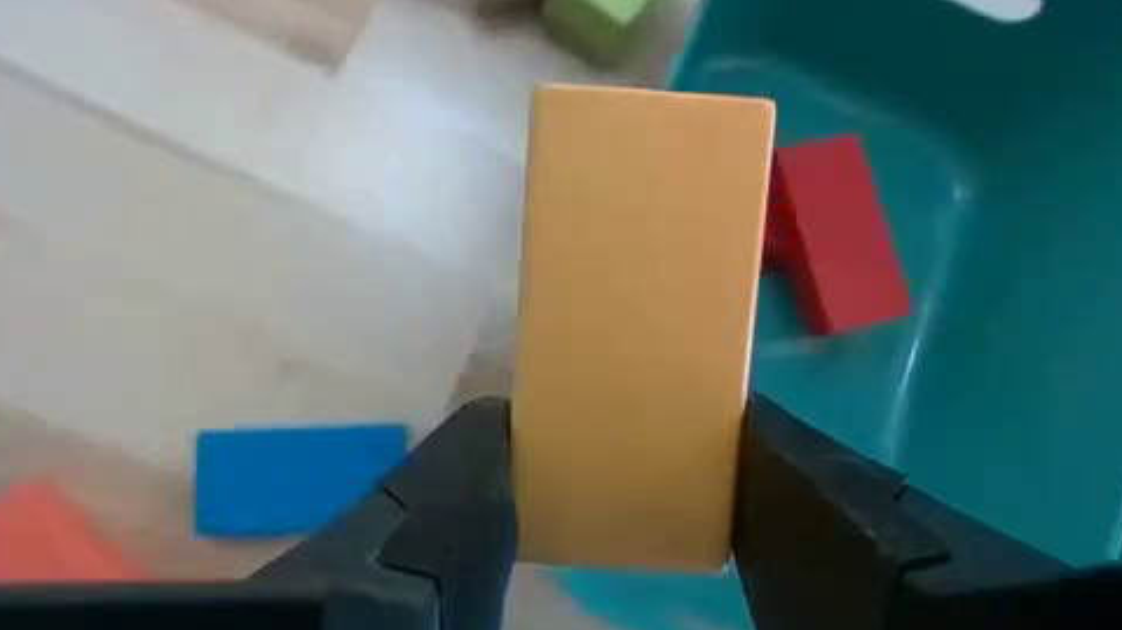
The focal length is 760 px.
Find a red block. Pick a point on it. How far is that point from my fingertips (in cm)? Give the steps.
Where the fingertips would meet: pixel (617, 421), depth ≈ 10.9 cm
Red block: pixel (832, 242), depth ≈ 23.6 cm
Forward = object depth − fingertip depth = 23.6 − 10.9 = 12.7 cm
Right of the fingertips ≈ 7.9 cm
Down from the fingertips ≈ -3.4 cm
Distance = √(forward² + right² + down²) = √(12.7² + 7.9² + (-3.4)²) = 15.3 cm
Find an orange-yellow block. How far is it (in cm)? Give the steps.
Pixel: (645, 193)
Opposite edges: (619, 565), (654, 91)
Apparent span = √((654 − 619)² + (565 − 91)²) = 475 px
Actual span ≈ 5.8 cm
Distance = focal length × actual span ÷ apparent span = 760 × 5.8 ÷ 475 = 9.3 cm
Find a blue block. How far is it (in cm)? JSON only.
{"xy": [282, 476], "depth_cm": 22.3}
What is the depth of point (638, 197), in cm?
9.1
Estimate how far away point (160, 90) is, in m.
0.245
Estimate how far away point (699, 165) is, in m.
0.090
